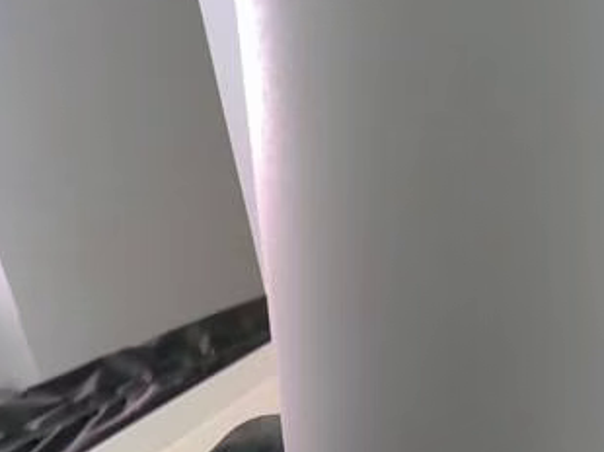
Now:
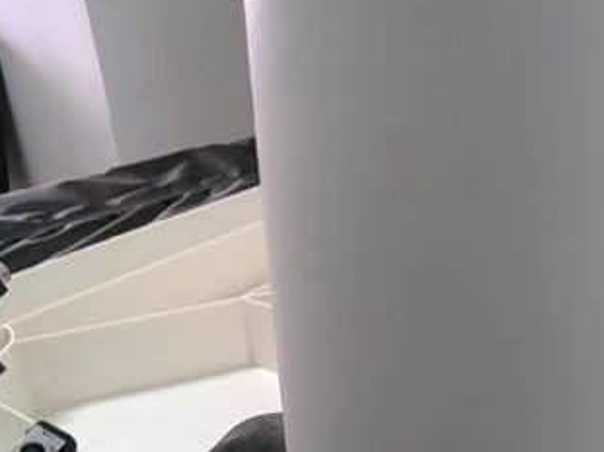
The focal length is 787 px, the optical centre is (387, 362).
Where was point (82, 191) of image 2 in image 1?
[1, 418]
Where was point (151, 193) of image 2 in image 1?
[68, 411]
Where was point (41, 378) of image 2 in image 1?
out of view
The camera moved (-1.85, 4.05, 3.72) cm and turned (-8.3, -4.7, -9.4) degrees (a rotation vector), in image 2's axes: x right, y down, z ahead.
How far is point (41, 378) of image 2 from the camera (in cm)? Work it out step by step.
In image 1: out of view, so can't triangulate
Depth by eye: about 31.4 cm
